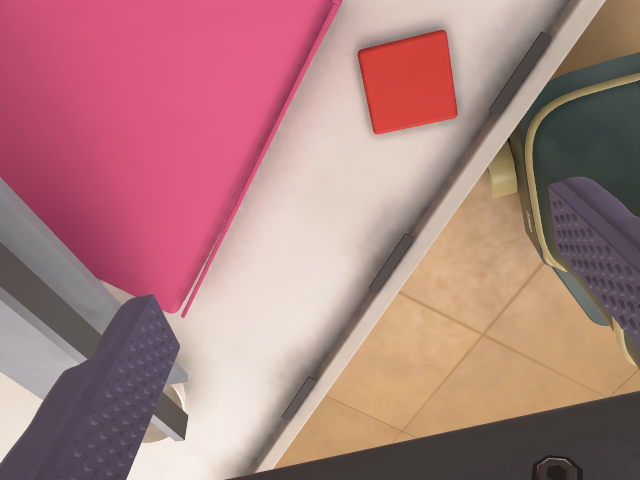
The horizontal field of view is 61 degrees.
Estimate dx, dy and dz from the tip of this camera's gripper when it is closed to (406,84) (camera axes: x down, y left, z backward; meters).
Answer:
(-0.142, -0.066, -0.313)

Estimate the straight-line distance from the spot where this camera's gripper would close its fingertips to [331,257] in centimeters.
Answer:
40.3

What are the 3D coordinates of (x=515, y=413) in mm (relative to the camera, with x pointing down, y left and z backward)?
(545, -614, -1710)

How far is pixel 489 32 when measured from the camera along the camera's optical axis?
1.473 feet

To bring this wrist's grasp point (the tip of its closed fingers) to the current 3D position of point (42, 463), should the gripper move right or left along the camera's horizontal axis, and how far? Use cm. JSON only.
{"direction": "left", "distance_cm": 6.0}

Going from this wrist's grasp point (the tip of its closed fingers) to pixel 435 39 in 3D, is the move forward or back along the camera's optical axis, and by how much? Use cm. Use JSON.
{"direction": "forward", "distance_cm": 29.5}

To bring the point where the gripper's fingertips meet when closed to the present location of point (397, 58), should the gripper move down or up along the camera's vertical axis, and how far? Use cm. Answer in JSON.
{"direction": "up", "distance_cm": 16.1}

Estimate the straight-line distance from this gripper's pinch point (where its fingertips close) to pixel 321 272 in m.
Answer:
0.413

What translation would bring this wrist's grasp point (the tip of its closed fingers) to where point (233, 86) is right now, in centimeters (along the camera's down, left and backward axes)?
(-13.2, 7.8, -28.5)

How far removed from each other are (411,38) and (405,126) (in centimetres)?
7.3

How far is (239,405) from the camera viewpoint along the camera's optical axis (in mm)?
657

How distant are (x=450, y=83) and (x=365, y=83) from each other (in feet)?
0.236

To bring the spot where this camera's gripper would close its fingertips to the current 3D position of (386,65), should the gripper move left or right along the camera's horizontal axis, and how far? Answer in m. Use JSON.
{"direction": "right", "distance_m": 0.048}

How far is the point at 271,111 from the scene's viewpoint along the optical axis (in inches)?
17.47

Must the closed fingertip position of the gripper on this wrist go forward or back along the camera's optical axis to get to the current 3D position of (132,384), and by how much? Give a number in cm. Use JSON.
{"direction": "back", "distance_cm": 2.0}

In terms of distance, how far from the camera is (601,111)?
100.5 centimetres

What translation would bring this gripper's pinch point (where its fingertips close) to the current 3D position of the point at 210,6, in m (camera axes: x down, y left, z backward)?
(-0.186, 0.091, -0.260)

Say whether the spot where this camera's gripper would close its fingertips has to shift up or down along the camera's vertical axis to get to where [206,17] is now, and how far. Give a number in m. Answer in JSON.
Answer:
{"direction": "up", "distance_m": 0.179}

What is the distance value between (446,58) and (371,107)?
0.074 metres

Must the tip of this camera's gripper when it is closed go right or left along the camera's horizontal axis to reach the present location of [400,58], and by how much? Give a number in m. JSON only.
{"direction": "right", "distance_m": 0.059}
